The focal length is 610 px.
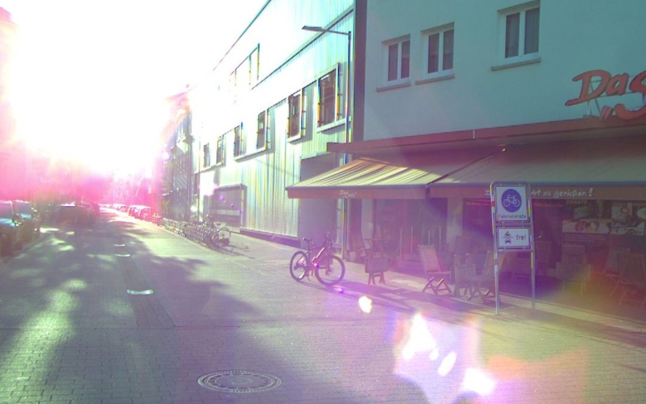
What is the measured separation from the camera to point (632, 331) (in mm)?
8895

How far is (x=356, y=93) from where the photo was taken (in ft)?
65.8

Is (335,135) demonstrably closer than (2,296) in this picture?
No

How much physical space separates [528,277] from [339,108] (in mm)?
9153

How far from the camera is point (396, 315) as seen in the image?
9610 mm

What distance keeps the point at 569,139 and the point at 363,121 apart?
690cm

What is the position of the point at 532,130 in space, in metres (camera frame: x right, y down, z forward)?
(4.61, -1.52, 14.17)

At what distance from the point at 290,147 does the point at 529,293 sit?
1575 cm

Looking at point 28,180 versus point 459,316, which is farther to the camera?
point 28,180

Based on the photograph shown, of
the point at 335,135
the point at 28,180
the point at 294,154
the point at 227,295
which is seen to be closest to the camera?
the point at 227,295

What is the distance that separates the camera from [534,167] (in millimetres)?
13116

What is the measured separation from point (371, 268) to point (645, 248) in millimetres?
5604

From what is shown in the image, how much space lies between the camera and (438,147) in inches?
687

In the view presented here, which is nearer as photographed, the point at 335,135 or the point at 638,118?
the point at 638,118

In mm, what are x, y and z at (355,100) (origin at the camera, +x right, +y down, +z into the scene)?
(1019, -3185, 20089)

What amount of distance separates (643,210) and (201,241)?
1900 centimetres

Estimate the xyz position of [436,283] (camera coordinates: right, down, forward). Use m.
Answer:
(2.40, 1.70, 13.38)

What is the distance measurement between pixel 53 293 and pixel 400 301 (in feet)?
20.9

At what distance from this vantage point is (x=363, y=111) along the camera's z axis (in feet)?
65.5

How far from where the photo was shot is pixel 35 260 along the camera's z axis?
16128 millimetres

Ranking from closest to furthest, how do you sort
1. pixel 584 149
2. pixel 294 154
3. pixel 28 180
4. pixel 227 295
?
pixel 227 295
pixel 584 149
pixel 294 154
pixel 28 180

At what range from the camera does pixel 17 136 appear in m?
46.6

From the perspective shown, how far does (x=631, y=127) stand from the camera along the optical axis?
1363cm
